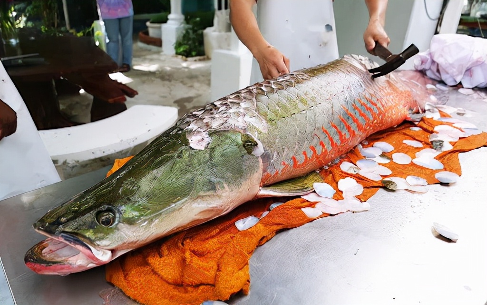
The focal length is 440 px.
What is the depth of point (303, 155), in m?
1.359
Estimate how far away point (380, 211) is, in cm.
128.0
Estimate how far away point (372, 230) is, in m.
1.217
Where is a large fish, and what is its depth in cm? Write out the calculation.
Location: (223, 161)
Endpoints: (24, 260), (413, 82)
Span in the image = sqrt((413 - 24)^2 + (260 - 82)^2) = 428 px
True span: about 120.0 cm
Distance from the camera = focal length * true span / span in the image = 440 * 120.0 / 428 = 123.4 cm
